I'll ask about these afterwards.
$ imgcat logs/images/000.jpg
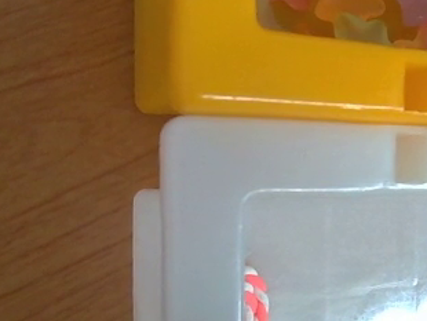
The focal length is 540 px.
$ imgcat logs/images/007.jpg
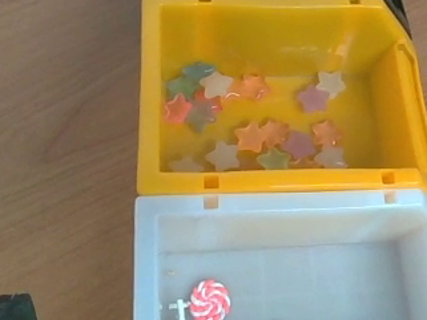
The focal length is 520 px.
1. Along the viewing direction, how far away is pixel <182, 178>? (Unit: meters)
0.250m
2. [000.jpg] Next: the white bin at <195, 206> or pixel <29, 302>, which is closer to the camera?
the white bin at <195, 206>
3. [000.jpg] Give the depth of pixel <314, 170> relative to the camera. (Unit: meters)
0.071m
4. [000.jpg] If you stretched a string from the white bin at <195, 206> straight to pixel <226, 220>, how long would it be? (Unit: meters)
0.005m
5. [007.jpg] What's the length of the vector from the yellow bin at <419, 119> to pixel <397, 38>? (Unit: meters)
0.056m
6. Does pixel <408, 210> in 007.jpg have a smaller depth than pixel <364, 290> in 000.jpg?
no
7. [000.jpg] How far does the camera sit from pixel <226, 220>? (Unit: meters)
0.069m
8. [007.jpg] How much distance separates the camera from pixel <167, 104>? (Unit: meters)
0.344m
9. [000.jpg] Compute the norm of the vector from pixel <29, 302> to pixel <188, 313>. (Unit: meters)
0.075m
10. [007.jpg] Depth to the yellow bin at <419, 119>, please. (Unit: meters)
0.322m
